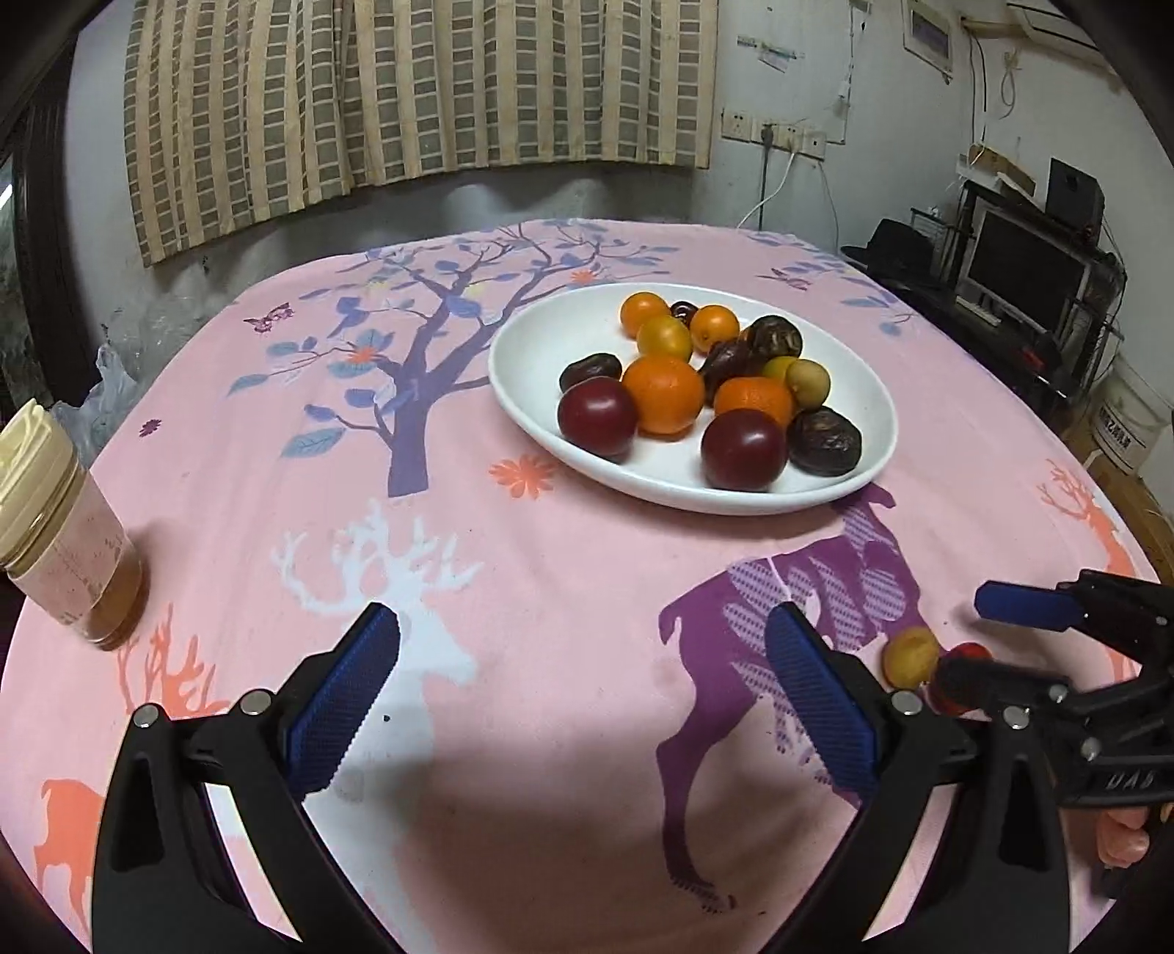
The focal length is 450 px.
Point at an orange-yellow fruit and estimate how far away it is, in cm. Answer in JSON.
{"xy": [666, 389], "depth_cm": 22.1}
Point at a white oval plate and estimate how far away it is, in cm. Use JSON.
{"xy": [560, 329], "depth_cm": 31.2}
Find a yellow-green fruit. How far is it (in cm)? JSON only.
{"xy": [910, 654], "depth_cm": 13.2}
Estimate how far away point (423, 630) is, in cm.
16.5
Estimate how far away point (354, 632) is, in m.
0.093
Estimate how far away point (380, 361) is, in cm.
31.3
